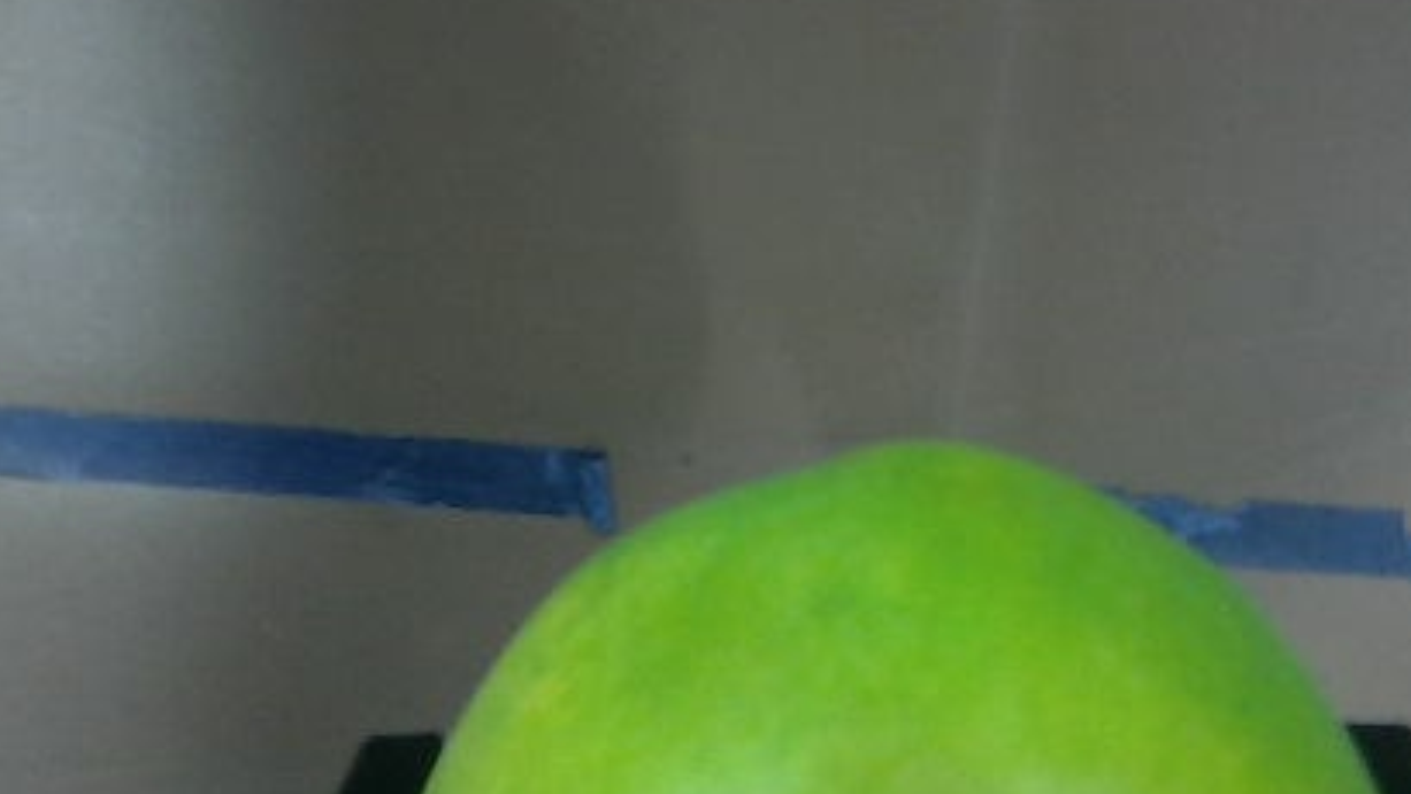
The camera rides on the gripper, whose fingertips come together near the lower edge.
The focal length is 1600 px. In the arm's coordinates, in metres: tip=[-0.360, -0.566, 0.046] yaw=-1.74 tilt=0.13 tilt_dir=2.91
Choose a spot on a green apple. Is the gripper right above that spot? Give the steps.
Green apple: at (895, 733)
Going straight down, the gripper lands at: (854, 549)
Gap right in the image ≈ -0.001 m
Gap up in the image ≈ 0.028 m, ignoring height (the point only appears below the landing spot because of the viewpoint)
Image right, in the arm's axes = (cos(yaw), sin(yaw)) = (cos(-1.74), sin(-1.74)) = (-0.168, -0.986)
Image up, in the arm's axes = (-sin(yaw), cos(yaw)) = (0.986, -0.168)
Move = gap right × image right + gap up × image up = -0.001 × (-0.168, -0.986) + 0.028 × (0.986, -0.168) = (0.028, -0.004) m
New position = tip + move = (-0.360, -0.566) + (0.028, -0.004) = (-0.332, -0.570) m
Distance to move = √(0.028² + (-0.004)²) = 0.028 m
Lined up (within 0.02 m)? 0.028 ≥ 0.02, so no
